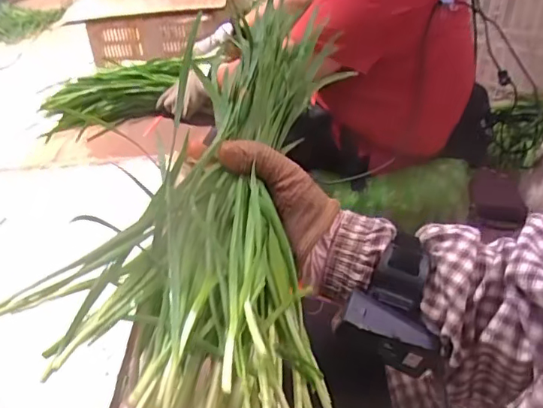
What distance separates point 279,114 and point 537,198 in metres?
1.208

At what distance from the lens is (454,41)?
102.7 centimetres

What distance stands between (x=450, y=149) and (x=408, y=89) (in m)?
0.207

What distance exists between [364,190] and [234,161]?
29.53 inches

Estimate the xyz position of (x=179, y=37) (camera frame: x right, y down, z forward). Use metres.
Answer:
(-0.312, -0.563, 1.831)

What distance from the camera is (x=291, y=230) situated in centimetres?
38.4

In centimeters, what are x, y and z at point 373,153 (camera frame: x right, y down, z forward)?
(21.8, -10.6, 112.4)

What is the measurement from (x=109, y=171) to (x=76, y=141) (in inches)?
14.58

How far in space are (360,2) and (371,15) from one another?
0.029 metres

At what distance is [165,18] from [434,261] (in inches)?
62.95

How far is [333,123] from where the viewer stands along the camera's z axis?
3.562ft

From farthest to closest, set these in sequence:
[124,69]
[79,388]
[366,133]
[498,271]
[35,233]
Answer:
[124,69]
[366,133]
[35,233]
[79,388]
[498,271]

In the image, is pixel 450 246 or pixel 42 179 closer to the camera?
pixel 450 246

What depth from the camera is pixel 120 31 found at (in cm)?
179.4

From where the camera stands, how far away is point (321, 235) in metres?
0.380

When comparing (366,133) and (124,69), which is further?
(124,69)

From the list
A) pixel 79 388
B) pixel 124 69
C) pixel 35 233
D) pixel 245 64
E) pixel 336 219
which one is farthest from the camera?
pixel 124 69

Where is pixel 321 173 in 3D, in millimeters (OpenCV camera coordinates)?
(111, -66, 1155)

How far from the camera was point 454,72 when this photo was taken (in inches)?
42.40

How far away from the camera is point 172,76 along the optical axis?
1.310 meters

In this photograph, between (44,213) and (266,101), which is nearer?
(266,101)

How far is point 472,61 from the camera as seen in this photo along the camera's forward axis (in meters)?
1.069

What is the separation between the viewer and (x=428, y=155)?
1.166 metres
